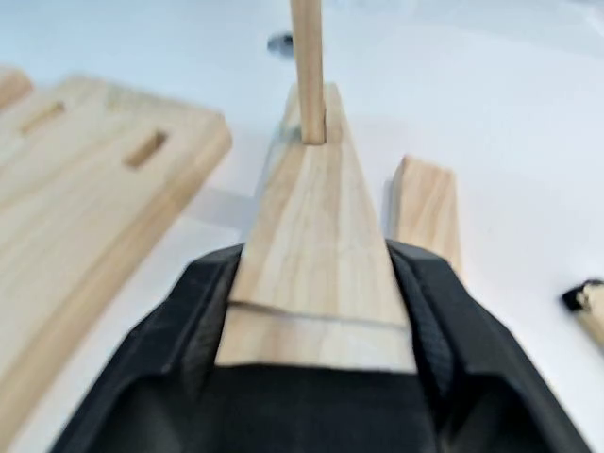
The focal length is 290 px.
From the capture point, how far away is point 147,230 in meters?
0.157

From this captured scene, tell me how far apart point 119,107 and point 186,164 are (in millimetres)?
78

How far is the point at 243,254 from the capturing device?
0.082 meters

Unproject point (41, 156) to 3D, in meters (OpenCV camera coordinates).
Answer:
(-0.159, -0.050, 0.170)

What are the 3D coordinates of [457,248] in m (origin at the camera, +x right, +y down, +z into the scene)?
(0.080, 0.005, 0.154)

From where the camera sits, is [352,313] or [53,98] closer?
[352,313]

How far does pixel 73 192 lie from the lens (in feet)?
0.508

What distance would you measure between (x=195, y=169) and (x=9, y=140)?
11.8cm

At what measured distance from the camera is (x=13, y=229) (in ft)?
0.458

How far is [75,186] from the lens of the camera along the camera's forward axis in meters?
0.158

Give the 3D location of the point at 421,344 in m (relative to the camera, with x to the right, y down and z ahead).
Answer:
(0.024, 0.022, 0.061)

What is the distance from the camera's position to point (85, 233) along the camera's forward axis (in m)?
0.140

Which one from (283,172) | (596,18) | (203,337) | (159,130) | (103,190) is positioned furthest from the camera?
(596,18)

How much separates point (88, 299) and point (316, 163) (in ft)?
0.401

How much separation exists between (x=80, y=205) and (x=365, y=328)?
0.162 m

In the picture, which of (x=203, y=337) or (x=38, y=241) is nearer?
(x=203, y=337)

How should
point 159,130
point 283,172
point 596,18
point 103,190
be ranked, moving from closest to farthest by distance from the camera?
1. point 283,172
2. point 103,190
3. point 159,130
4. point 596,18

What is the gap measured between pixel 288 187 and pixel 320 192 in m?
0.013

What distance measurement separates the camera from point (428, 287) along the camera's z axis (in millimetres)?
64

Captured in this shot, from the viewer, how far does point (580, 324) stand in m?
0.152

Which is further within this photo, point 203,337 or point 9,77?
point 9,77

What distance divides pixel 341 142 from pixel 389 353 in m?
0.103

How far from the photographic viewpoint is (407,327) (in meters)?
0.064
